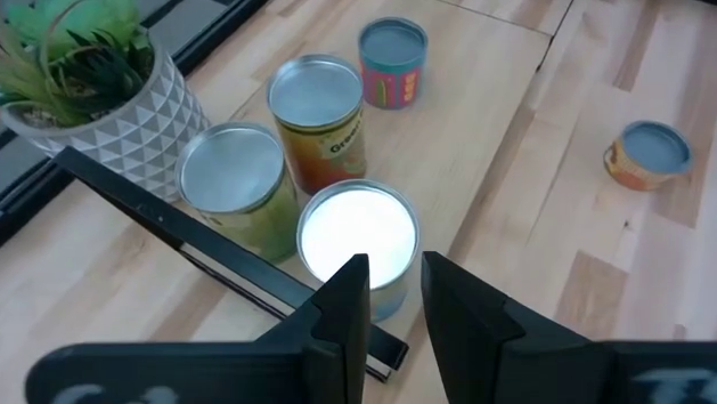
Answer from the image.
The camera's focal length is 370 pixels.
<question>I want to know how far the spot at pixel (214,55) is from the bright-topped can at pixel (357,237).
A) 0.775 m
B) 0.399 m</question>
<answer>B)</answer>
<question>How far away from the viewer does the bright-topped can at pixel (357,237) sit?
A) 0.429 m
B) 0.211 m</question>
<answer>B)</answer>
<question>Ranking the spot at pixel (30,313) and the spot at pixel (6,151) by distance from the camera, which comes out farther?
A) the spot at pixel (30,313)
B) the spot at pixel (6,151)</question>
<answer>B)</answer>
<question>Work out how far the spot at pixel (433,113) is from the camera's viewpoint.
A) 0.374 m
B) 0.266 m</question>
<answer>A)</answer>
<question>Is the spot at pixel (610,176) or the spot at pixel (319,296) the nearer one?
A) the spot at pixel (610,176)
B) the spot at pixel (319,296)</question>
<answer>B)</answer>
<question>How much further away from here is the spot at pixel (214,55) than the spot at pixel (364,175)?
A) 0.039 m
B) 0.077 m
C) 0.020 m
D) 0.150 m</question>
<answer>D)</answer>
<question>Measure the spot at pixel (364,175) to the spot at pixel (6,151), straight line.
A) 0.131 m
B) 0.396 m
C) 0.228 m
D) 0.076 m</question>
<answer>B)</answer>
